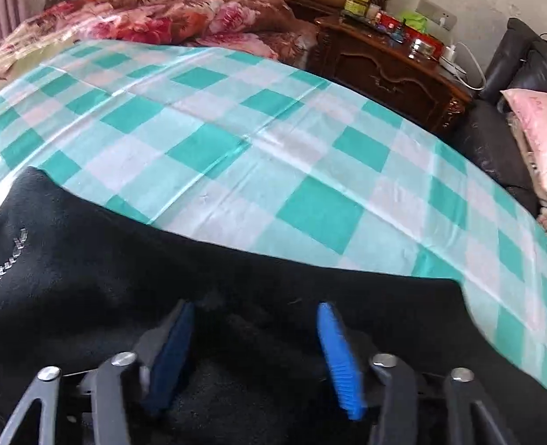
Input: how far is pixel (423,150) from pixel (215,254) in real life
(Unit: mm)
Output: 299 mm
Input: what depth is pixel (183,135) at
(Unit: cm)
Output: 24.2 cm
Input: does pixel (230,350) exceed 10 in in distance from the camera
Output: no
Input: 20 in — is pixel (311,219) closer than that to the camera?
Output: yes
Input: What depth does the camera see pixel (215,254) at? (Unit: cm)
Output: 14.3 cm
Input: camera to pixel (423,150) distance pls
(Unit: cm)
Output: 30.5 cm
